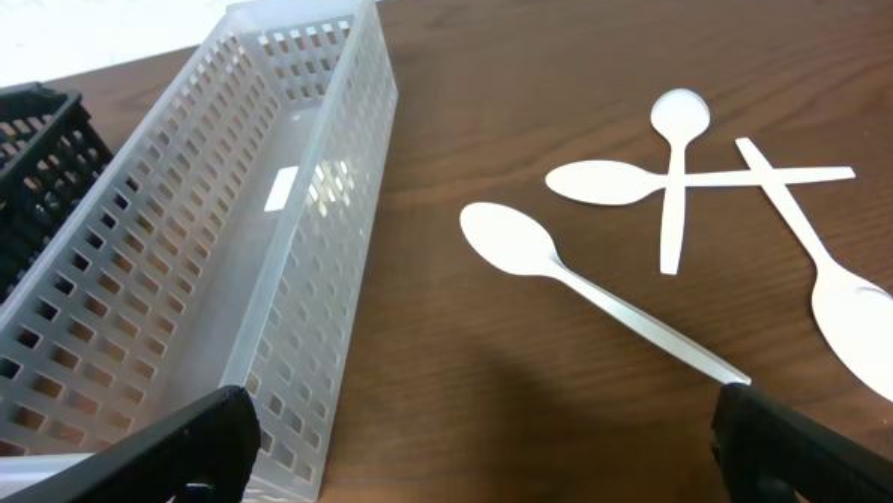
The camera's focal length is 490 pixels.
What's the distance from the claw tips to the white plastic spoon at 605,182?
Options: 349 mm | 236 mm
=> 236 mm
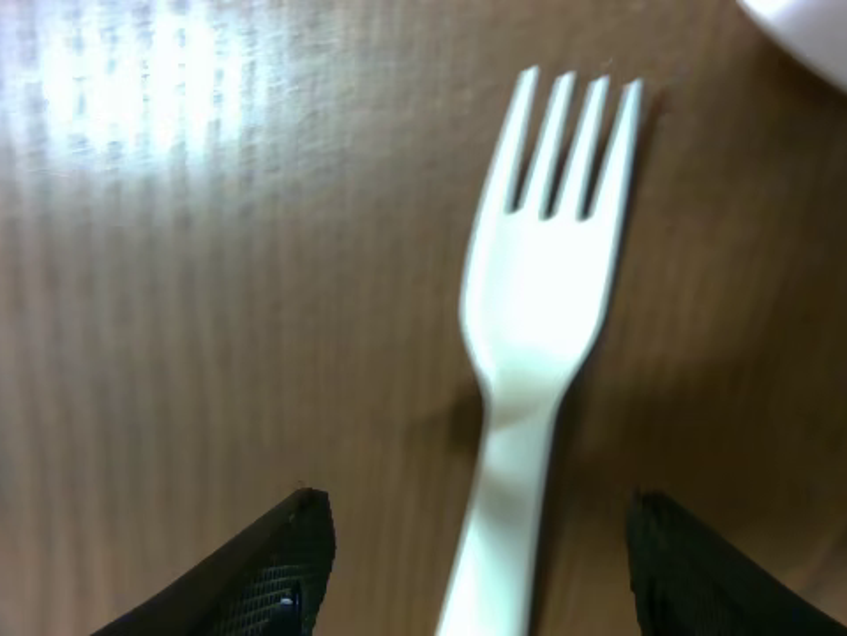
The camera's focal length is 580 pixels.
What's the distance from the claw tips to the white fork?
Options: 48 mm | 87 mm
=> 48 mm
